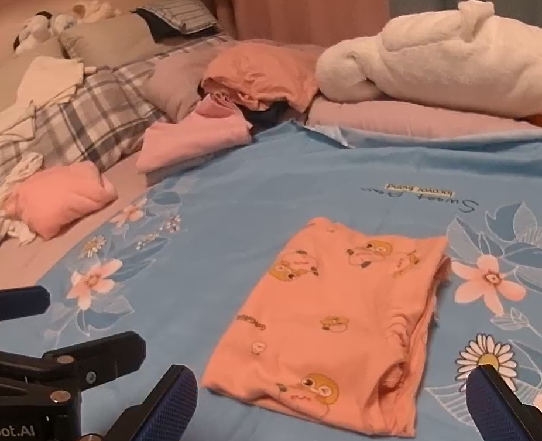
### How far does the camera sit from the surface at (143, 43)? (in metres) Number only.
1.274

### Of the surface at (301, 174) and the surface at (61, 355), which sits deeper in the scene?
surface at (301, 174)

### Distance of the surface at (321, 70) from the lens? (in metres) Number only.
0.731

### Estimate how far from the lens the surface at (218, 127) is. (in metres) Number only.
0.775

